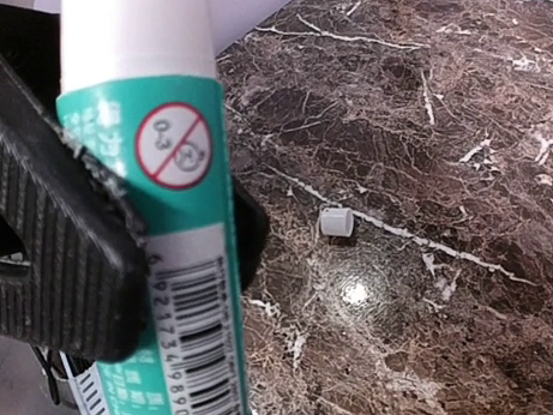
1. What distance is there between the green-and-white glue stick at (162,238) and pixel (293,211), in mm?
341
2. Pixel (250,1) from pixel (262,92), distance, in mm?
221
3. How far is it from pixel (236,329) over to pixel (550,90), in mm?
437
